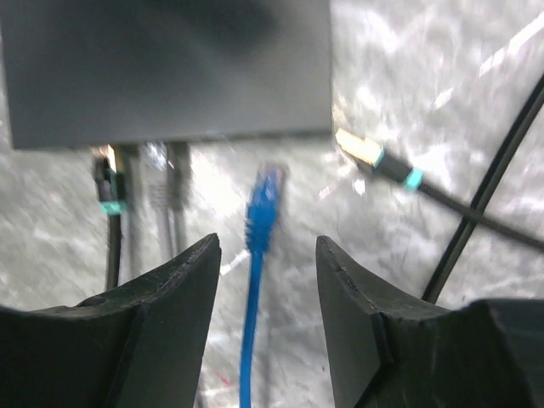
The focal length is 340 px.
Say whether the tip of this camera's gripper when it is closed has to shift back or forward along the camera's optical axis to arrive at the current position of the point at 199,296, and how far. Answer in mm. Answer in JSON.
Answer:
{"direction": "back", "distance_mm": 39}

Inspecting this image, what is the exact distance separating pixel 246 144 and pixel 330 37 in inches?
2.53

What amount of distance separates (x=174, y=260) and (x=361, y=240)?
0.10 meters

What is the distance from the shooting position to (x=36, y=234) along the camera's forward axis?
0.20m

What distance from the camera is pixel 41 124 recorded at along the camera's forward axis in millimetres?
161

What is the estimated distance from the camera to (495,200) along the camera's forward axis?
15.7 centimetres

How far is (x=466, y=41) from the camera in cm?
15.3

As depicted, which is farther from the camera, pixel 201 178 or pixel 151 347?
pixel 201 178

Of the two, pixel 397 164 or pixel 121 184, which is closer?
pixel 397 164

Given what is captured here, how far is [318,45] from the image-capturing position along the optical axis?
0.14 m

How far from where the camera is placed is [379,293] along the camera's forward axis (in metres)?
0.08

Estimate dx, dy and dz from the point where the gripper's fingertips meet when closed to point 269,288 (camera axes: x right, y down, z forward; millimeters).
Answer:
(0, 27, 29)

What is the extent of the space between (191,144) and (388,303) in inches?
5.30

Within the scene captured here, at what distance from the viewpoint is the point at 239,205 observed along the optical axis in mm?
176

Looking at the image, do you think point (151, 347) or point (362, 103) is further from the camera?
point (362, 103)

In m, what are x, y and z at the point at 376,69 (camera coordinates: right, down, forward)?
(0.047, -0.064, 0.160)

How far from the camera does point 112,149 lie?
0.553 ft

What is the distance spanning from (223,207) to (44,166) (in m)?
0.11

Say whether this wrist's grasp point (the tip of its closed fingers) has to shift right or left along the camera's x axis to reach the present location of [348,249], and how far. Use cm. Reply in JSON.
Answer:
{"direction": "right", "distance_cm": 4.1}

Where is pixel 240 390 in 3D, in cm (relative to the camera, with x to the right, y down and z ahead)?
(-2.0, 10.1, 17.8)

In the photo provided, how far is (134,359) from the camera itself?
6.4 centimetres

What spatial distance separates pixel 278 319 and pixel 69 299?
0.13m

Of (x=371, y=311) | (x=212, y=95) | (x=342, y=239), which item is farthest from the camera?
(x=342, y=239)

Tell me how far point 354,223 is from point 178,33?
12.1cm

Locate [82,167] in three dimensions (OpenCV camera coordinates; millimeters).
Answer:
(-111, -20, 188)

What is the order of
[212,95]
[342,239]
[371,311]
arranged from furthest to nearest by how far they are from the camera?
[342,239] → [212,95] → [371,311]

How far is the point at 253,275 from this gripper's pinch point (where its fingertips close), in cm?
3.1
